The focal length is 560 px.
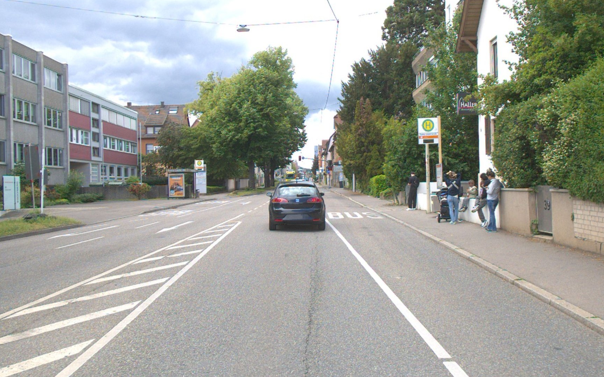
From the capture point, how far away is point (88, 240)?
15112 mm

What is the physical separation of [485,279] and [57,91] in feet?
162

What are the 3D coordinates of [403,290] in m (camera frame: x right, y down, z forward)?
(1.32, 1.27, 7.33)

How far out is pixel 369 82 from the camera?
55.7 metres

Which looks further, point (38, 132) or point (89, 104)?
point (89, 104)

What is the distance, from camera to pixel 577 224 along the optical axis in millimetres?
10725

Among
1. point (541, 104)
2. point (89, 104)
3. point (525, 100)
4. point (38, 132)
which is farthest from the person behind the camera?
point (89, 104)

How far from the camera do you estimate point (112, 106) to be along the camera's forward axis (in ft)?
218

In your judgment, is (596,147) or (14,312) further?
(596,147)

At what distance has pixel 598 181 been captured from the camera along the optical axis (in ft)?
31.1

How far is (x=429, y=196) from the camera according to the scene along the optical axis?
73.8 feet

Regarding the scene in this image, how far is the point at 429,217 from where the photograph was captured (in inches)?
769

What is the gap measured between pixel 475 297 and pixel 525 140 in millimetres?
6765

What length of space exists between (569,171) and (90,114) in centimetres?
5699

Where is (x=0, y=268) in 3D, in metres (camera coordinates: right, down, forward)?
(-5.48, 1.39, 10.34)

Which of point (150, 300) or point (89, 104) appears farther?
point (89, 104)

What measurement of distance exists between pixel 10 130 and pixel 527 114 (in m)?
39.9

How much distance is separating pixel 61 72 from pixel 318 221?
42658 mm

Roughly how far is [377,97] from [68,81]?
2898 cm

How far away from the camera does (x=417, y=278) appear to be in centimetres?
833

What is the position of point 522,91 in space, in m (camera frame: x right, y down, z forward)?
(5.32, -2.24, 13.52)

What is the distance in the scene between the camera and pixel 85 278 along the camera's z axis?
8.62 m

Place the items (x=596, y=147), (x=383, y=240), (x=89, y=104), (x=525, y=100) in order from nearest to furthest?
(x=596, y=147) → (x=525, y=100) → (x=383, y=240) → (x=89, y=104)
